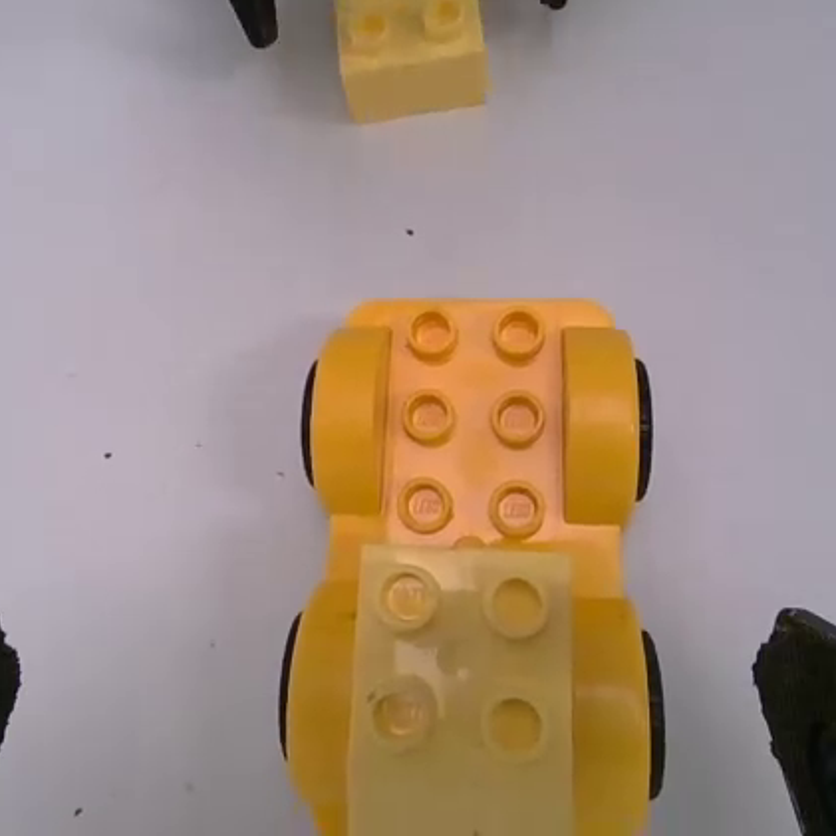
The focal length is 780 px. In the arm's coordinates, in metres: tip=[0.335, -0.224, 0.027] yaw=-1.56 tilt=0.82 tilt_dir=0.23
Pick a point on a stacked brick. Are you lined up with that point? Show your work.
Stacked brick: at (459, 749)
Where the gripper would land if lowered straight down: (412, 649)
Offset right in the picture ≈ 0.006 m
Offset up in the picture ≈ -0.014 m
Picture right, in the arm's axes = (cos(yaw), sin(yaw)) = (cos(-1.56), sin(-1.56)) = (0.011, -1.000)
Picture up, in the arm's axes = (-sin(yaw), cos(yaw)) = (1.000, 0.011)
Move = offset right * picture right + offset up * picture up = 0.006 * (0.011, -1.000) + (-0.014) * (1.000, 0.011) = (-0.014, -0.006) m
New position = tip + move = (0.335, -0.224) + (-0.014, -0.006) = (0.321, -0.230) m
Length of the move = sqrt((-0.014)^2 + (-0.006)^2) = 0.015 m
Lined up (within 0.02 m)? 0.015 < 0.02, so yes
